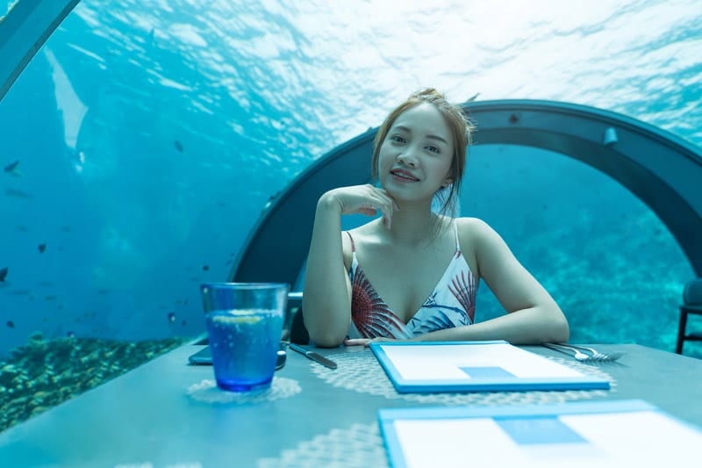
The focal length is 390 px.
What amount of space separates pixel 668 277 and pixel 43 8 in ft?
101

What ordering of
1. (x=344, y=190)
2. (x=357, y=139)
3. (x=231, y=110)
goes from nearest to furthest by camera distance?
(x=344, y=190)
(x=357, y=139)
(x=231, y=110)

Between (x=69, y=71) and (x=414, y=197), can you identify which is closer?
(x=414, y=197)

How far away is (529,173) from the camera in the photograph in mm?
28422

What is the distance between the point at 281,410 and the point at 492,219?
3343cm

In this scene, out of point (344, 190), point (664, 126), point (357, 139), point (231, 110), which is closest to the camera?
point (344, 190)

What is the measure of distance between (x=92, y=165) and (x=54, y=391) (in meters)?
9.69

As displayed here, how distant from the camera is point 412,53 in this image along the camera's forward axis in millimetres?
13500

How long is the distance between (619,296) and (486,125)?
2589 cm

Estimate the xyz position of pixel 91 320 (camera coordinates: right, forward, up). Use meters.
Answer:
(-9.88, 14.70, -3.28)

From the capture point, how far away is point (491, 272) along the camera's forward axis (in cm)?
138

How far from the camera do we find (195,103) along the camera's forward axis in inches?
787

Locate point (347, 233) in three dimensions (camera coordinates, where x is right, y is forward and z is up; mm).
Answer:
(-16, 1560, 4)

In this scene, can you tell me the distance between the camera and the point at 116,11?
13.9m

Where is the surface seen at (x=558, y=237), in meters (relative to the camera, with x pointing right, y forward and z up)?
(14.77, 27.45, -0.25)

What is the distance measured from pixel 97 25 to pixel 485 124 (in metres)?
16.8

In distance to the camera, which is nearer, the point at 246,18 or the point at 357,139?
the point at 357,139

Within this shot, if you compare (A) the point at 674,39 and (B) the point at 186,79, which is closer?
(A) the point at 674,39

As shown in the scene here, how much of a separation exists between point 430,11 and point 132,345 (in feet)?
52.6

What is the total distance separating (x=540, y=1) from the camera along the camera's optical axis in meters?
10.9

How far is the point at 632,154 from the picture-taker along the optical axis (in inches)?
115

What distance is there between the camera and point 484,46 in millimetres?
13000

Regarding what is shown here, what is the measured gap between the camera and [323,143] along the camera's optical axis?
2189 cm
